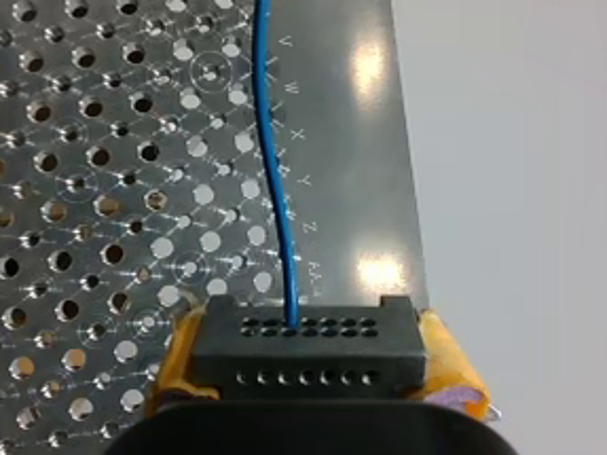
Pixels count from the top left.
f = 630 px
Question: Estimate the true distance between the spot at pixel <445, 144> and the spot at pixel <324, 26>. Answer in centimetres.
Answer: 7.8 centimetres

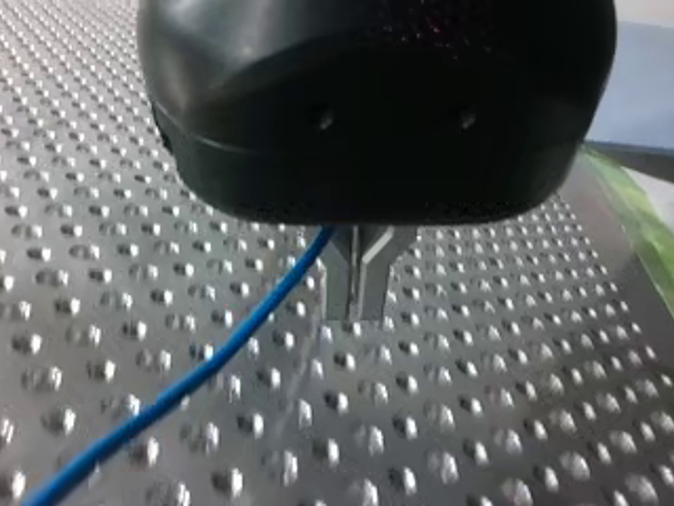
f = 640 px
Question: Estimate the true distance between the spot at pixel <137, 323> and the spot at pixel <287, 321>. Answer in centimetres.
Answer: 4.8 centimetres

